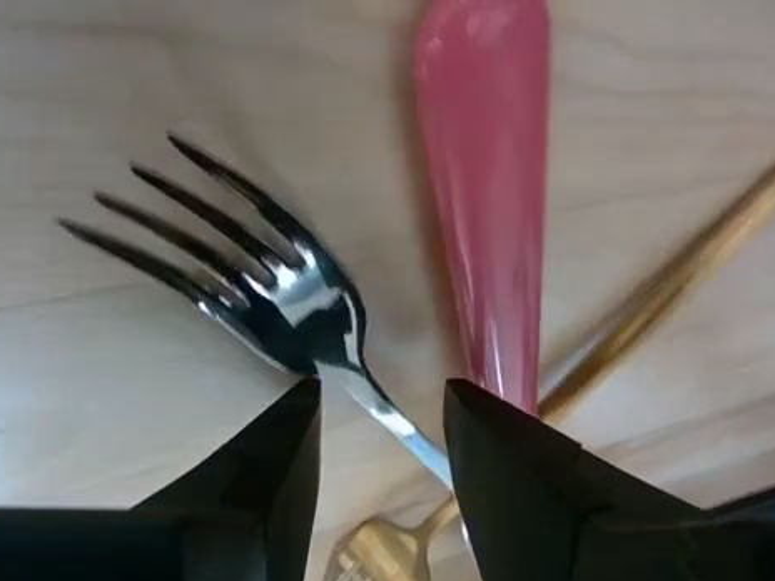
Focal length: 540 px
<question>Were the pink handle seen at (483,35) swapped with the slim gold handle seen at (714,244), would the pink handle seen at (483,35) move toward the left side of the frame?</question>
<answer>no</answer>
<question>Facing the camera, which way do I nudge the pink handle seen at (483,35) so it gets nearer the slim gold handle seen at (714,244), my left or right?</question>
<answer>left</answer>
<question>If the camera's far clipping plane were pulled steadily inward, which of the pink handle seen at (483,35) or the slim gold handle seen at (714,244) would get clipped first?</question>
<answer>the slim gold handle</answer>
